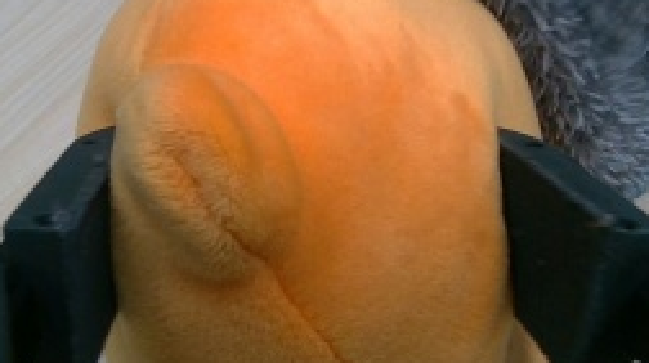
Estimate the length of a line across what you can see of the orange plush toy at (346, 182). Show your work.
True size ≈ 5.6 cm
Endpoints: (115, 201), (495, 171)
Size in pixels = √((495 - 115)² + (201 - 171)²) = 381 px
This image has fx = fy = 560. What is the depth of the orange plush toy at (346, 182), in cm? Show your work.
Distance from the camera = focal length · true size / size in pixels = 560 · 5.6 / 381 = 8.2 cm
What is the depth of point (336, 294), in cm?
7.4
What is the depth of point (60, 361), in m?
0.071
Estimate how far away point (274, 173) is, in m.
0.072
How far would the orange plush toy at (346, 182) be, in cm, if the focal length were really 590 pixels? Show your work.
Distance from the camera = focal length · true size / size in pixels = 590 · 5.6 / 381 = 8.7 cm
